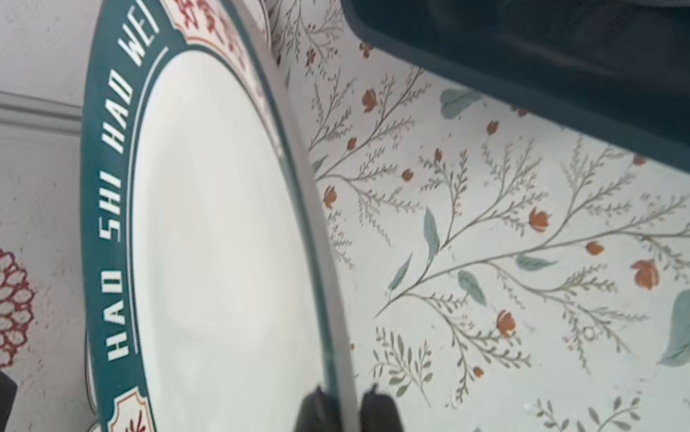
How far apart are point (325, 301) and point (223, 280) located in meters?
0.086

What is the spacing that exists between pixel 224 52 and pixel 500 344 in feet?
0.773

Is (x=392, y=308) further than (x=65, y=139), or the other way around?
(x=65, y=139)

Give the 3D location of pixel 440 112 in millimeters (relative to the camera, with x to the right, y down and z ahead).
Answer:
(60, -61, 353)

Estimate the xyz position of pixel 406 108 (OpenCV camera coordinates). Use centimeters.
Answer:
(4.1, -6.8, 37.5)

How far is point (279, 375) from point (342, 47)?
1.072 feet

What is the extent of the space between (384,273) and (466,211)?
0.076 m

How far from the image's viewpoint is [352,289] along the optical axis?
40.8cm

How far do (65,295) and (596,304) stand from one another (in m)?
0.705

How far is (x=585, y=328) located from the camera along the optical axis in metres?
0.281

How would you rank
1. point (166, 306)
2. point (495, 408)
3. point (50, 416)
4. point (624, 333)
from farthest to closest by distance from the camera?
point (50, 416) > point (495, 408) > point (624, 333) > point (166, 306)

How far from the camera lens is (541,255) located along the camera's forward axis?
0.981ft

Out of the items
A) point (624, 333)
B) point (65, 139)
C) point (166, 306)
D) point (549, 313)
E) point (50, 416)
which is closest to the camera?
point (166, 306)

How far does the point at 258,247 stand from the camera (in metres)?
0.149

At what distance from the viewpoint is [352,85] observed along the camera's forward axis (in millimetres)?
419

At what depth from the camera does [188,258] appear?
0.600 ft

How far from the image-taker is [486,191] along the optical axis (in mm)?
325

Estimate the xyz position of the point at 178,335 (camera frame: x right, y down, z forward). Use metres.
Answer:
(-0.052, 0.033, 0.192)

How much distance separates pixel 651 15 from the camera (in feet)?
0.815

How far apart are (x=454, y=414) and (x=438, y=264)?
0.243 ft

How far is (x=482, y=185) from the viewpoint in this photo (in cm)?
32.7

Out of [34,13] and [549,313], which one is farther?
[34,13]
